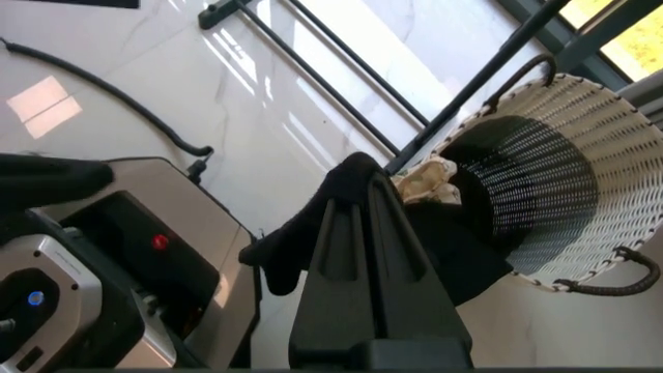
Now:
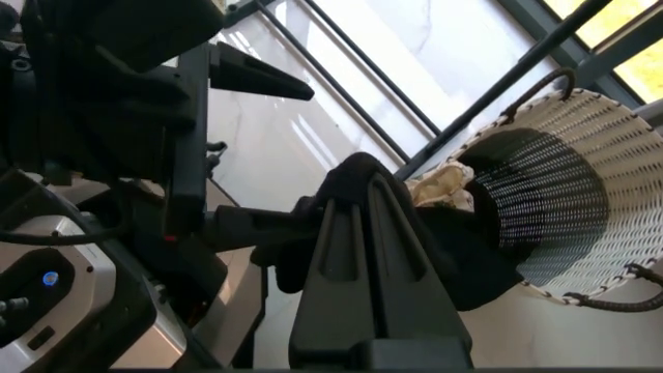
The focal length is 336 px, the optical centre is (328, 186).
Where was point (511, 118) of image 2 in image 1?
[493, 108]
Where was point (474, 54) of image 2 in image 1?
[460, 41]
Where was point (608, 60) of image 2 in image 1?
[594, 40]
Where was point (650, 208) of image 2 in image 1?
[637, 189]
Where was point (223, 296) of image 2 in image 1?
[219, 300]
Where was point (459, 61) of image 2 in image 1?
[445, 49]
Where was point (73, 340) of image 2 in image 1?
[62, 358]
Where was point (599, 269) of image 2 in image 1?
[589, 254]
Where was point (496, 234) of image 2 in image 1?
[489, 222]
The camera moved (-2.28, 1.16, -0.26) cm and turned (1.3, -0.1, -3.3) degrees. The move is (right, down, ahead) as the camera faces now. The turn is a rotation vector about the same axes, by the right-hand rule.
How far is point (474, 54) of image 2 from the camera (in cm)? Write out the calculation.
Same point in image 1: (460, 41)
Lens distortion: small
Without the rotation = (460, 41) rotated by (-1.3, 0.1, 3.3) degrees = (467, 58)
Shift in x = 467 - 474 = -7 px, too small to triangulate
Depth by eye ≈ 105.7 cm
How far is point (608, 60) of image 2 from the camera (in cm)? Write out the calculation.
Same point in image 1: (594, 40)
Lens distortion: small
Without the rotation = (594, 40) rotated by (-1.3, 0.1, 3.3) degrees = (600, 64)
Shift in x = 600 - 608 = -8 px, too small to triangulate
Depth by eye ≈ 92.2 cm
